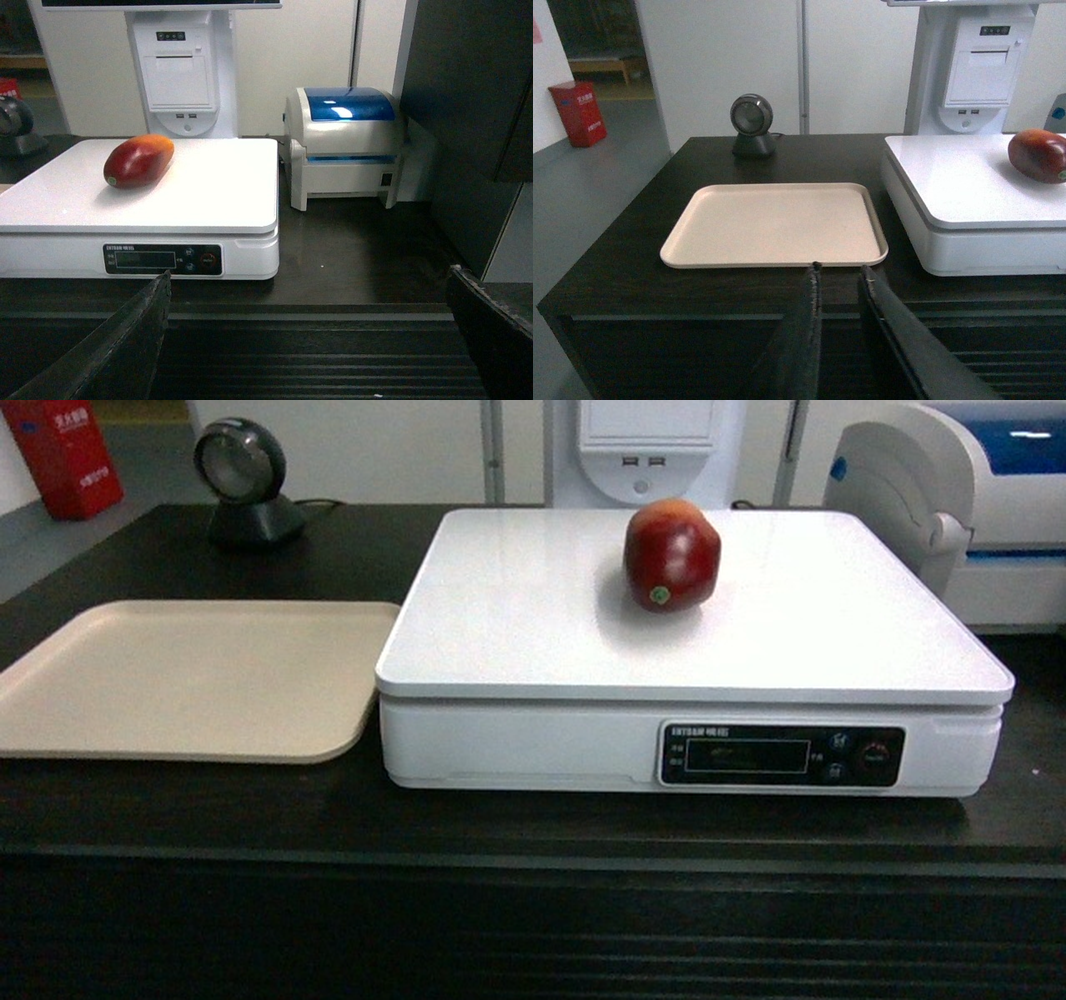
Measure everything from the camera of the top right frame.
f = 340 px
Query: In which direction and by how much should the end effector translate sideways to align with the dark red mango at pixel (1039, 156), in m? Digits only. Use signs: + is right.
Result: 0.272
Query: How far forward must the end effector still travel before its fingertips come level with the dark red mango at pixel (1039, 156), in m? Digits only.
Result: 0.298
